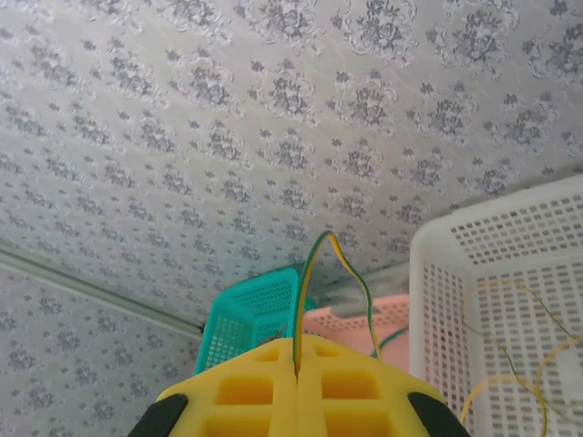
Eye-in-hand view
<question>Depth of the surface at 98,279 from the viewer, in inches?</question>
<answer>around 32.9 in</answer>
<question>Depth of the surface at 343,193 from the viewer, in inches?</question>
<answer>around 19.7 in</answer>
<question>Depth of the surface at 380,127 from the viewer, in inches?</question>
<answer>around 15.9 in</answer>
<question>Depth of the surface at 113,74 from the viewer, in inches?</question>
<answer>around 15.1 in</answer>
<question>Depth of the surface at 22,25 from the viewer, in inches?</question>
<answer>around 13.8 in</answer>
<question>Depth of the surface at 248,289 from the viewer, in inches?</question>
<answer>around 28.6 in</answer>
